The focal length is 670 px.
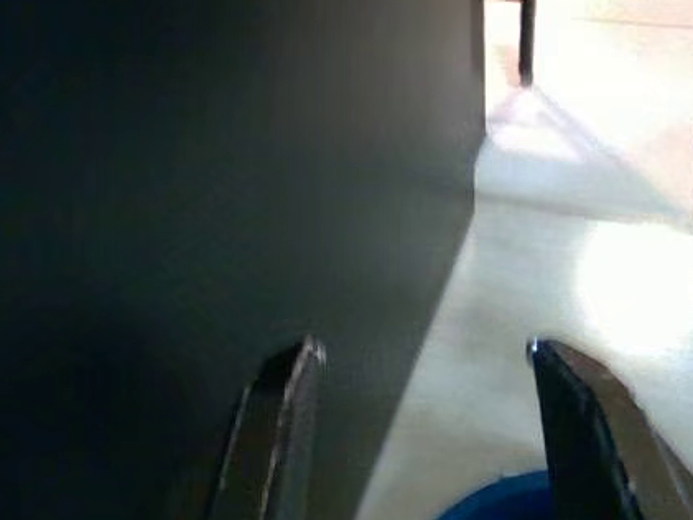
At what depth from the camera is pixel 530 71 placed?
1.176m

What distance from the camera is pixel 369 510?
2.562ft

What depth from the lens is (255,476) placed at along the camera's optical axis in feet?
0.261

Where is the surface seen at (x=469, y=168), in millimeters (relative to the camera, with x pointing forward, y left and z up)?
(979, -180, 133)

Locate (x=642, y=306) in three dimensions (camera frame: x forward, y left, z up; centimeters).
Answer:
(88.3, -39.3, -6.2)

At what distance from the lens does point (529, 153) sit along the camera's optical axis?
107.7 cm

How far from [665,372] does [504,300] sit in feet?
0.722

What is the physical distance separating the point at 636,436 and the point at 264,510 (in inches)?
1.75

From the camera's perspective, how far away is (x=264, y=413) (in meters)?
0.091

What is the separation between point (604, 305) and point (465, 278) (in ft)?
0.625

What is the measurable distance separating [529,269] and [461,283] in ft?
0.322

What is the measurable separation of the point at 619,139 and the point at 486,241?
0.997ft

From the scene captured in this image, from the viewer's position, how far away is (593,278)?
918 millimetres

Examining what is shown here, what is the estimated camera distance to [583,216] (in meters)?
0.987

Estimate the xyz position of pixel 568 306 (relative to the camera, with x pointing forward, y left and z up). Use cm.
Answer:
(89.9, -29.8, -6.3)

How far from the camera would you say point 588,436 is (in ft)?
0.277

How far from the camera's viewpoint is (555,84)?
1171 millimetres
